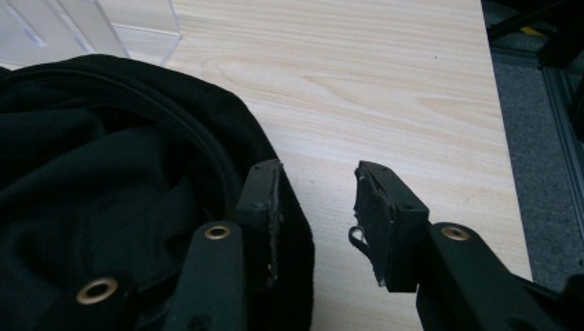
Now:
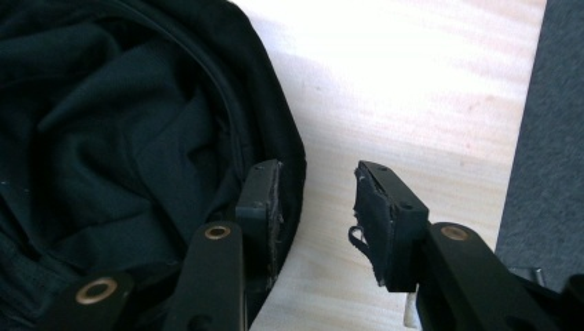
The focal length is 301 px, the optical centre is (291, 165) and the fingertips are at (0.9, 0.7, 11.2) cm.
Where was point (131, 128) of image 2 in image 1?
[96, 218]
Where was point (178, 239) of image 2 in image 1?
out of view
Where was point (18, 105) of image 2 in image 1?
out of view
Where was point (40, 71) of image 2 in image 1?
[3, 148]
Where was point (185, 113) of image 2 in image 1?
[166, 199]
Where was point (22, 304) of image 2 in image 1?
out of view
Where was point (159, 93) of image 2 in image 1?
[139, 178]
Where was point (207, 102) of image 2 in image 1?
[193, 190]
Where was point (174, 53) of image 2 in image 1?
[164, 137]
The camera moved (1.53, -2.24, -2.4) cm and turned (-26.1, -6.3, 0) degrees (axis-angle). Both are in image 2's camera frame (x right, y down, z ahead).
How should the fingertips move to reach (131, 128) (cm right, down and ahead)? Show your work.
Match in image 1: (96, 218)
Lens distortion: small
With the camera's turn undone = (96, 218) rotated by (26.1, 6.3, 0) degrees = (136, 79)
Parallax in y = 79 − 128 = -49 px
Pixels from centre = 79 − 165 = -86 px
Depth = (focal length × move down − pixels from centre × move ahead) ÷ parallax = (301 × (-2.24) − (-86) × (-2.4)) ÷ (-49) = (-674.24 − 206.4) ÷ (-49) = -880.64 ÷ (-49) = 18.0 cm
Right of the camera = (x − centre x) × depth ÷ focal length = (131 − 291) × 18.0 ÷ 301 = -9.6 cm
Down from the camera = (y − centre y) × depth ÷ focal length = (128 − 165) × 18.0 ÷ 301 = -2.2 cm
Offset = (right, down, depth) − fingertips = (-9.6, -2.2, 18.0) − (0.9, 0.7, 11.2) = (-10.5, -2.9, 6.8) cm
Is that point where the fingertips would close? no
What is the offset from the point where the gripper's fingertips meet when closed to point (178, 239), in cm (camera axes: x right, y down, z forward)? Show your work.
Match in image 1: out of view, so can't triangulate
Depth ≈ 16.7 cm
Right of the camera = (x − centre x) × depth ÷ focal length = (178 − 291) × 16.7 ÷ 301 = -6.3 cm
Down from the camera = (y − centre y) × depth ÷ focal length = (239 − 165) × 16.7 ÷ 301 = 4.1 cm
Offset = (right, down, depth) − fingertips = (-6.3, 4.1, 16.7) − (0.9, 0.7, 11.2) = (-7.2, 3.4, 5.5) cm
Is that point where the fingertips would close? no
